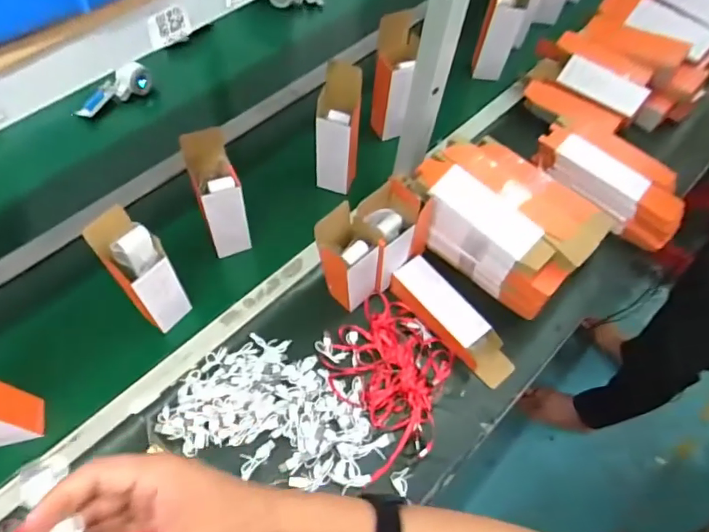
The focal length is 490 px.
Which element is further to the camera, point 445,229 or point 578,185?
point 578,185

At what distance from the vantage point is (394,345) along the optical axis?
32.11 inches

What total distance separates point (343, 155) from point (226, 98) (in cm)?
60.1

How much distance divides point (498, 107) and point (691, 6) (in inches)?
17.29

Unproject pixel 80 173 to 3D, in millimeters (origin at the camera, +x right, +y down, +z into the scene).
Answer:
(-637, -212, 1150)

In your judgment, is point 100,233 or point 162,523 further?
point 100,233

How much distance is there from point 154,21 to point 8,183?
800mm

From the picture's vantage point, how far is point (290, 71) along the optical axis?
136.0 cm

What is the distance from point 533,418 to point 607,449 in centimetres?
24.8

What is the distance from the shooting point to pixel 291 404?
29.74 inches

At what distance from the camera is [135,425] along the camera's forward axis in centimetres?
73.8

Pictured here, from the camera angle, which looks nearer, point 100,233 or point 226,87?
point 100,233

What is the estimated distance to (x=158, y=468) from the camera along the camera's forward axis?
30.3cm

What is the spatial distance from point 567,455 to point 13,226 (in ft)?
5.61

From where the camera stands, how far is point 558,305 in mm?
910

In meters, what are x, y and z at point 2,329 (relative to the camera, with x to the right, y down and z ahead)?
(-0.598, 0.108, 0.826)

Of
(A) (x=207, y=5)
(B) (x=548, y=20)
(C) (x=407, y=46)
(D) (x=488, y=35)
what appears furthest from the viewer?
(B) (x=548, y=20)

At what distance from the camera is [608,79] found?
1.03 meters

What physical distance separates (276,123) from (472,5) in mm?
530

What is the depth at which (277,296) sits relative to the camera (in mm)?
868

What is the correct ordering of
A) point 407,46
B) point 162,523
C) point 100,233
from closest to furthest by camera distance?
1. point 162,523
2. point 100,233
3. point 407,46

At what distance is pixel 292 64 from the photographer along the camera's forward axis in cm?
135.4

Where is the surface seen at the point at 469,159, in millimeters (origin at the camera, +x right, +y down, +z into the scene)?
(187, -172, 808)
